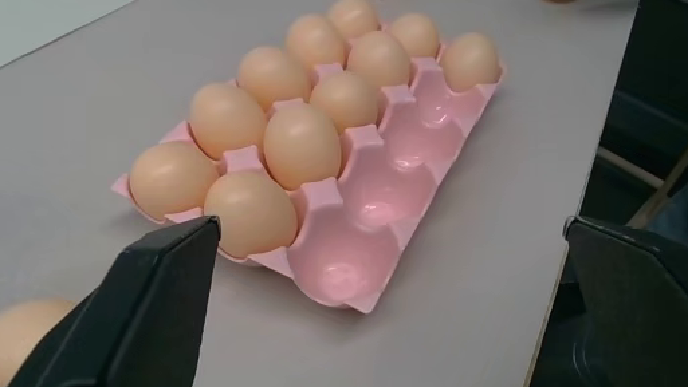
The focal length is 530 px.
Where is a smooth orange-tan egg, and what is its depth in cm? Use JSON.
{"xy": [172, 176], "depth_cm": 23.5}
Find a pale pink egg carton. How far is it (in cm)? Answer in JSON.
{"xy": [360, 217], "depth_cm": 26.9}
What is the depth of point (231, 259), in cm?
23.3
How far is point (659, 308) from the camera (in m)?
0.075
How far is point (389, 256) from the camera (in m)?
0.234
